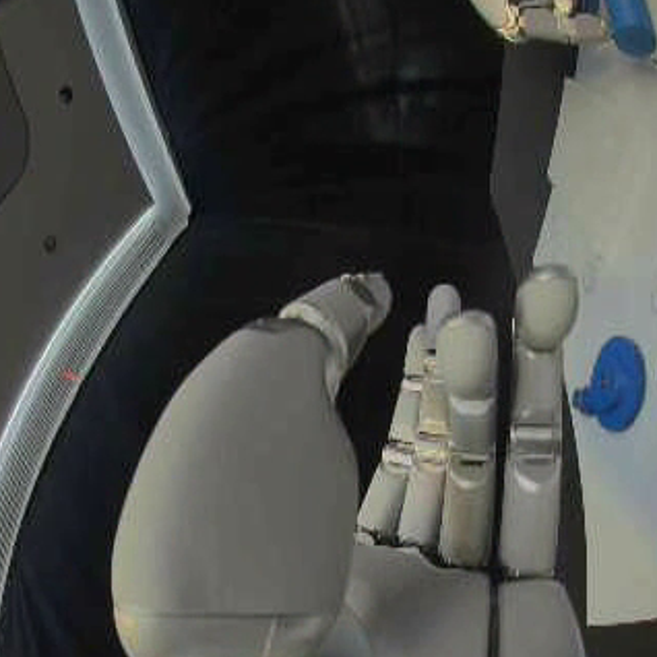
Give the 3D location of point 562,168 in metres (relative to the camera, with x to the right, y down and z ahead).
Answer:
(0.256, -0.154, 0.233)

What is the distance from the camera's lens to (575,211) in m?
0.21

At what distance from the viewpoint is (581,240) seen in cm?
21.1

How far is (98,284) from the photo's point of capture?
1.19 m

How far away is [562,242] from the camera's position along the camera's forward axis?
256 mm

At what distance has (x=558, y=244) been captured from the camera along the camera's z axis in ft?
0.88

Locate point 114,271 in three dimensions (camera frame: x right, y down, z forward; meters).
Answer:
(-1.140, -0.281, 1.261)

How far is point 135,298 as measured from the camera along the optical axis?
132.9cm

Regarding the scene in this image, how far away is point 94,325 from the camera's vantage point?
3.796 feet

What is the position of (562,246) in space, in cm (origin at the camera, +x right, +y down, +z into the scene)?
(26.9, -8.7, 25.6)

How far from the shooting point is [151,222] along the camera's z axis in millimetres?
1430

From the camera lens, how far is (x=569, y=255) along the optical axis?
240 mm
